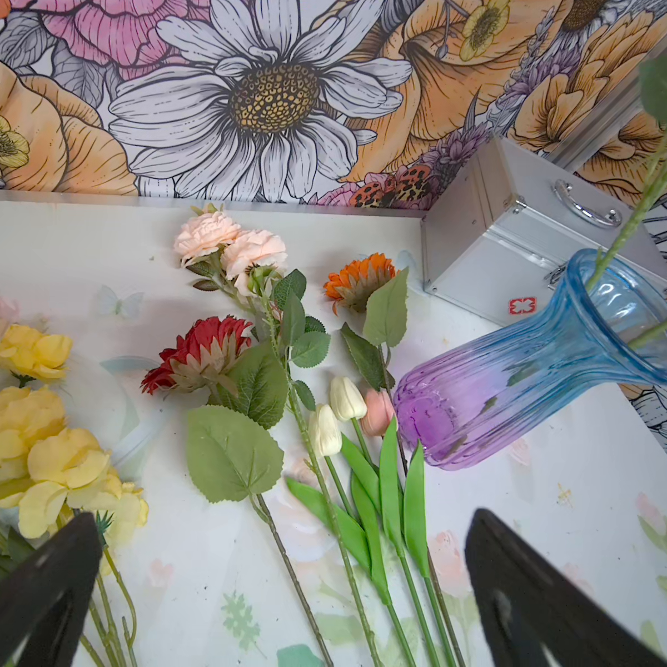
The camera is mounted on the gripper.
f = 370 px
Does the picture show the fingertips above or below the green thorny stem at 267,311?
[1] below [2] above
[1]
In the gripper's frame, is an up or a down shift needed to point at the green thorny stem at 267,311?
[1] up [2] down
[2]
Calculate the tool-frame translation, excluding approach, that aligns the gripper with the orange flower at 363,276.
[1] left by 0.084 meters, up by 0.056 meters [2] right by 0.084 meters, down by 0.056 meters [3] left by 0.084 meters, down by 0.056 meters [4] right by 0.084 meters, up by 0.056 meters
[2]
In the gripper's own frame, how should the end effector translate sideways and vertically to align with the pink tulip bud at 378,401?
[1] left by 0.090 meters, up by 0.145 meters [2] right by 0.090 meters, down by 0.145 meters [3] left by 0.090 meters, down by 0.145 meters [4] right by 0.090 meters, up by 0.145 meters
[2]
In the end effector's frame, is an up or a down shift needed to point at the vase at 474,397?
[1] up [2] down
[2]
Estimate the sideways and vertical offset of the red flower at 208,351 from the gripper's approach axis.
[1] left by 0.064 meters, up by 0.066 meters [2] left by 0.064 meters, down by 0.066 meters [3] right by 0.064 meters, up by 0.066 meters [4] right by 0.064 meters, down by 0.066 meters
[2]
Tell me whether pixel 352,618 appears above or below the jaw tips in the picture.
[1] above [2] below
[2]
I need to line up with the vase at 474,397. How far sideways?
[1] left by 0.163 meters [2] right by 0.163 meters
[2]
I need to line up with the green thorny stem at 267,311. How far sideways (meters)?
left by 0.020 meters
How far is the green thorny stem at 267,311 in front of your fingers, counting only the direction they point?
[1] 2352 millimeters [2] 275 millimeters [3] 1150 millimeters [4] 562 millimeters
[2]
